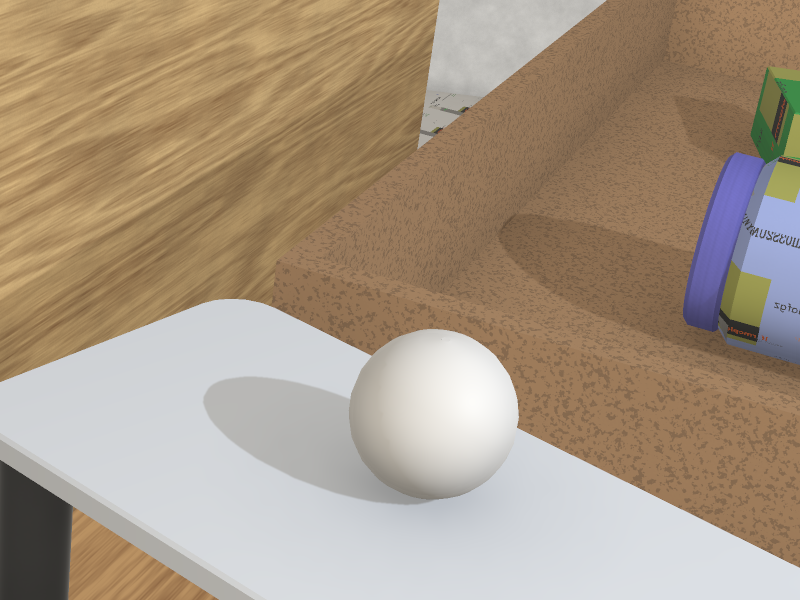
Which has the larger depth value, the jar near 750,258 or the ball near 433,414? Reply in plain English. The jar is more distant.
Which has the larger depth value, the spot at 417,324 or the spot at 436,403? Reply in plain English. The spot at 417,324 is more distant.
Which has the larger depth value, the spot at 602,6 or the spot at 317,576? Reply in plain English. The spot at 602,6 is more distant.
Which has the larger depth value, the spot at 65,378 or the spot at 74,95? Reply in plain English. The spot at 74,95 is more distant.
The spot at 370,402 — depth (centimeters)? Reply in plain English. The spot at 370,402 sits about 37.9 cm away.
